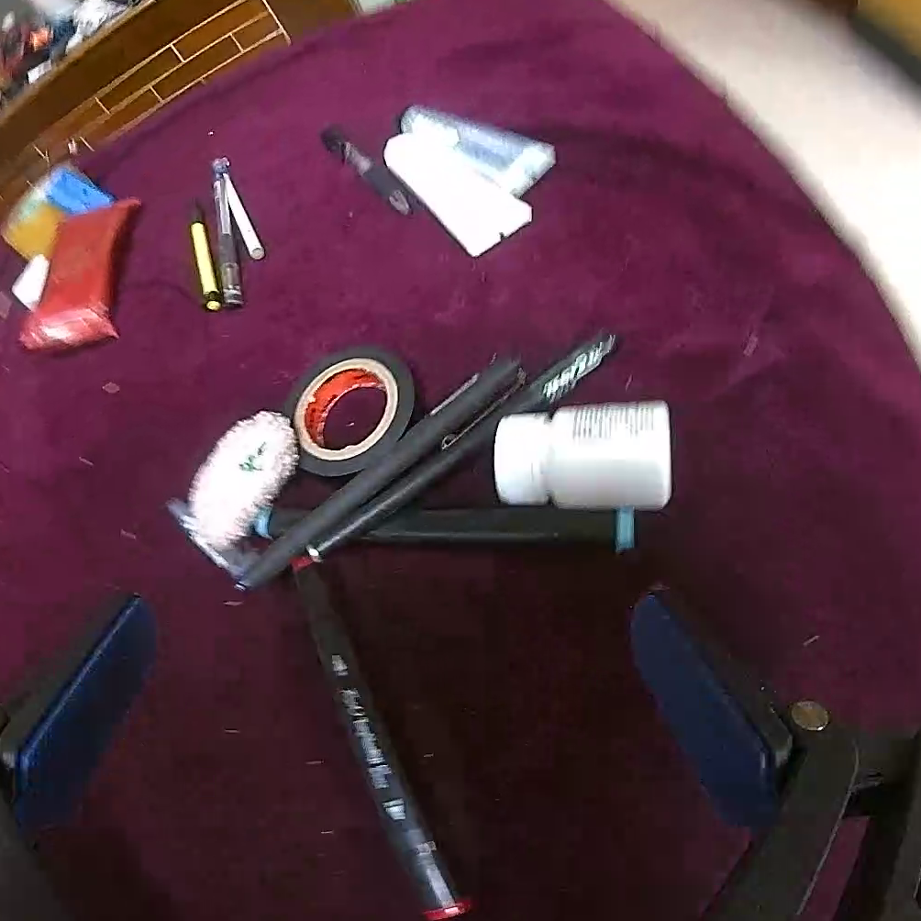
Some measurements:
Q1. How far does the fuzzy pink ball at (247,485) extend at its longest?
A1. It measures roughly 6.2 cm.

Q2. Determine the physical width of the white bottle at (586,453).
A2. Approximately 3.4 cm.

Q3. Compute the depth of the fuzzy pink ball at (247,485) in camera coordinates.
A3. Depth: 22.0 cm.

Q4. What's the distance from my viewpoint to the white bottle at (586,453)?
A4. The depth is 17.2 cm.

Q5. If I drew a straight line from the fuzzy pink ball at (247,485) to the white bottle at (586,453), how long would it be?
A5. Somewhere around 12.9 cm.

